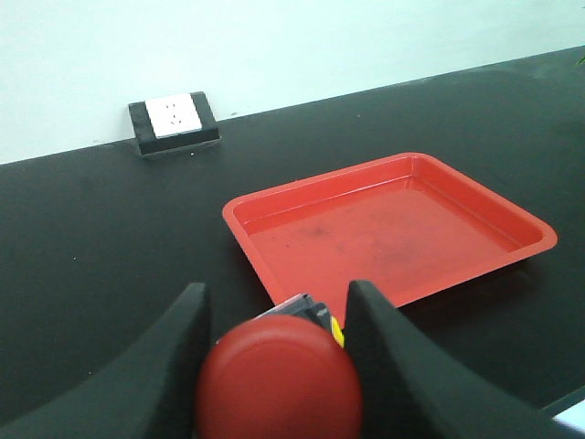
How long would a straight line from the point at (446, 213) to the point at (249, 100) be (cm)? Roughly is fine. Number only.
50
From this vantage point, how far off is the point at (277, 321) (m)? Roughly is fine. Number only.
0.09
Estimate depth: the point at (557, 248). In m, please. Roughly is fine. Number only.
0.54
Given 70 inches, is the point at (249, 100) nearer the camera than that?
yes
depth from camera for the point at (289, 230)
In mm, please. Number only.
592
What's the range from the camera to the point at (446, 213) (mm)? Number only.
607
